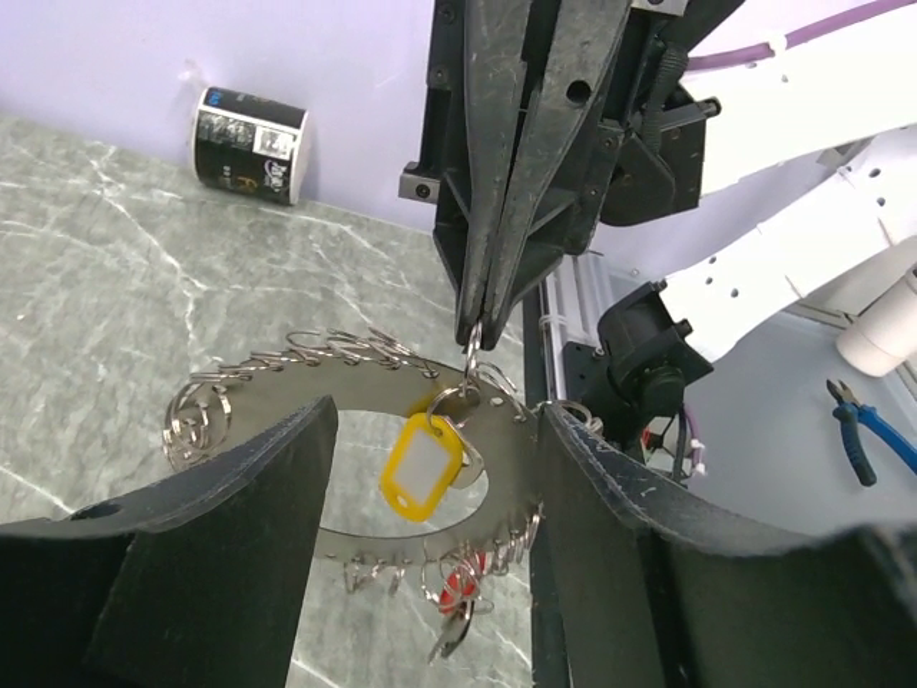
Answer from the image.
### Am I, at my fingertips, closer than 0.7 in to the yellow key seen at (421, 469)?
no

